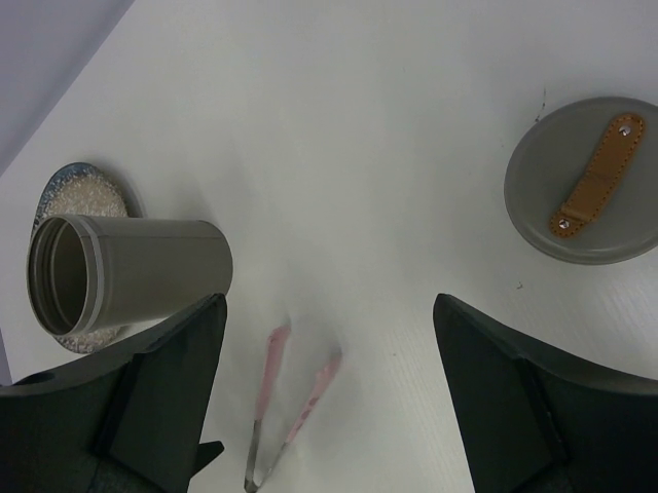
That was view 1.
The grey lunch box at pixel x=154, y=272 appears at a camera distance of 36.1 cm.
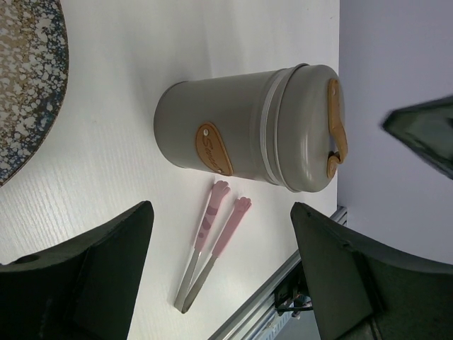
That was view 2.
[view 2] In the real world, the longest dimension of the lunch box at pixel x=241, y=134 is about 19.1 cm.
